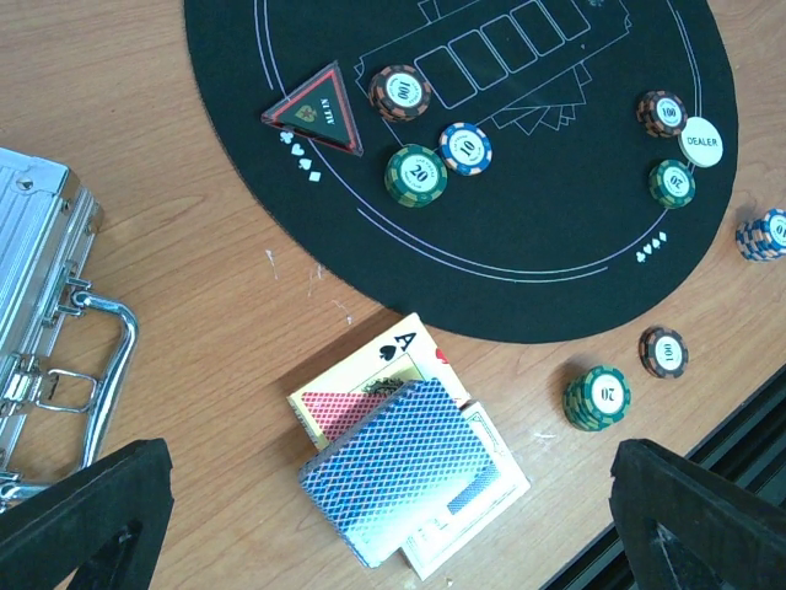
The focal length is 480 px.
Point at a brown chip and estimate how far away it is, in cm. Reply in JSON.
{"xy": [663, 352], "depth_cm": 37.0}
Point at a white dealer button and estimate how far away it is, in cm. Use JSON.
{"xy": [700, 140], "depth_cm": 42.5}
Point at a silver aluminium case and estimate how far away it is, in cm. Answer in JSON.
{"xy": [37, 283], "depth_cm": 21.9}
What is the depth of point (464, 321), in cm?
33.1
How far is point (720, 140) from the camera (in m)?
0.432
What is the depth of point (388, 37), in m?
0.356
